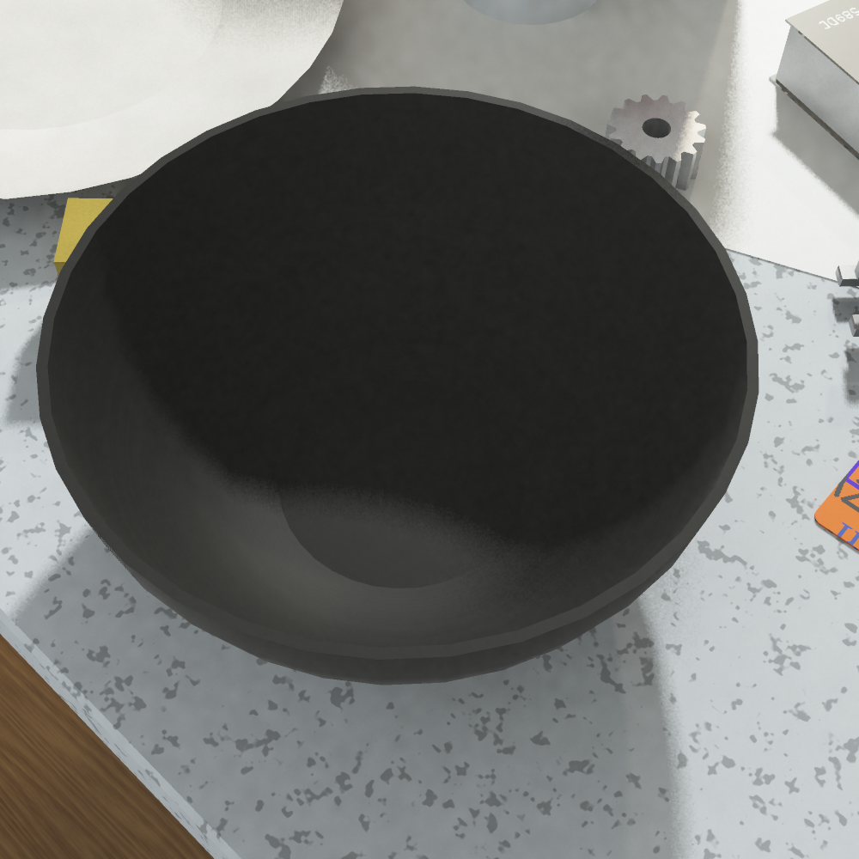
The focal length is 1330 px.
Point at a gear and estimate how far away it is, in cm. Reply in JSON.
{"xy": [660, 137], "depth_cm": 49.2}
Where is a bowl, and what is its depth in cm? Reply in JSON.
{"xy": [398, 381], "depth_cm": 43.5}
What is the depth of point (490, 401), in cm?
43.0
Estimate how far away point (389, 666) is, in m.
0.304
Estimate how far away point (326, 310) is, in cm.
43.6
